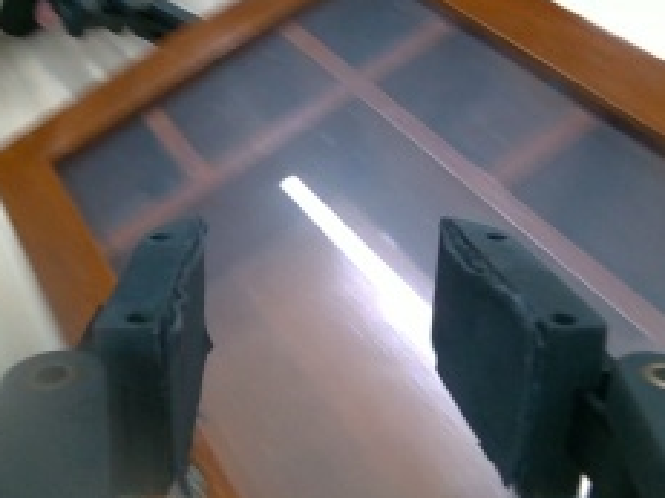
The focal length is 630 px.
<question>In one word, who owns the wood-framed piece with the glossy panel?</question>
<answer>Unknown</answer>
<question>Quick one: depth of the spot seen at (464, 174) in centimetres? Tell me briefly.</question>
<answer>Around 25.2 cm.</answer>
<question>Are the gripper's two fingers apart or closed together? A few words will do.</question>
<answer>Apart, with a wide gap</answer>
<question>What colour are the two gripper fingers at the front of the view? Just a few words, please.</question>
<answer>Dark blue-grey</answer>
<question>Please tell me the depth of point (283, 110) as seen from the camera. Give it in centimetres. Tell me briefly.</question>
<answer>That's 28.1 cm.</answer>
